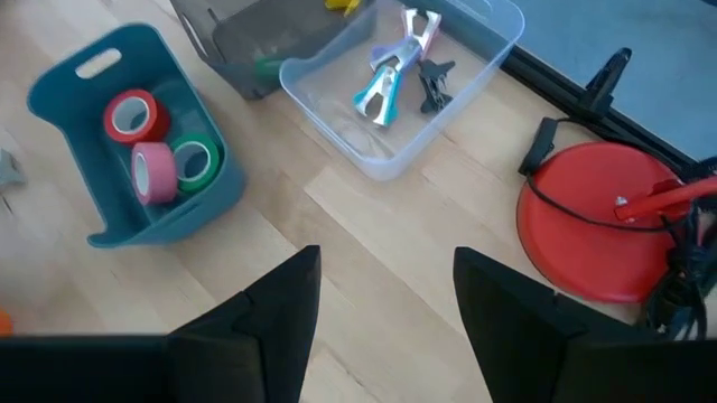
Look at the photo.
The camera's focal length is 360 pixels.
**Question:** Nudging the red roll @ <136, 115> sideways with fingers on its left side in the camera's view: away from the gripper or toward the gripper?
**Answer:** Toward the gripper.

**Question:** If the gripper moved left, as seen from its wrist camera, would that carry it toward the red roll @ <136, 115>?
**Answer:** Yes.

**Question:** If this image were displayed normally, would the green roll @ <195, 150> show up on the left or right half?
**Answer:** Left.

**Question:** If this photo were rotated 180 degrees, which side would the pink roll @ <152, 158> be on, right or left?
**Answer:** Right.

